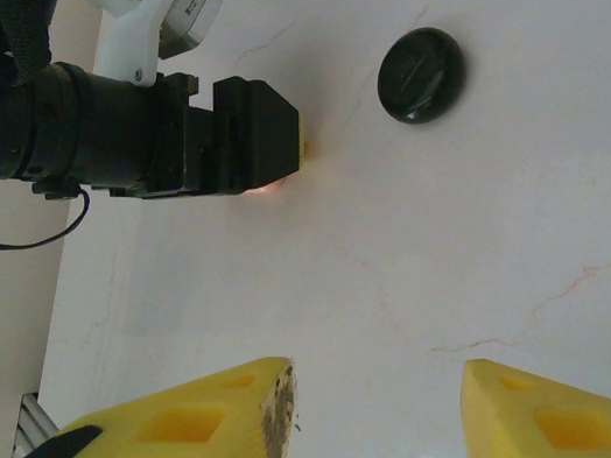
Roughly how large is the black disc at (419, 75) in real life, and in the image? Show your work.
Actual size: about 4.8 cm
Endpoints: (390, 113), (452, 36)
Size in pixels = sqrt((452 - 390)^2 + (113 - 36)^2) = 99 px
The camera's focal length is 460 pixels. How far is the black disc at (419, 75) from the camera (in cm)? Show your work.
Depth = focal length * actual size / size in pixels = 460 * 4.8 / 99 = 22.3 cm
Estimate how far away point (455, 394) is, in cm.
21.1
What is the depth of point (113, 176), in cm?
22.4
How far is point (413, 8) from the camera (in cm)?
26.2
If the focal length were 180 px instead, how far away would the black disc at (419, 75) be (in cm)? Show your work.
Depth = focal length * actual size / size in pixels = 180 * 4.8 / 99 = 8.7 cm
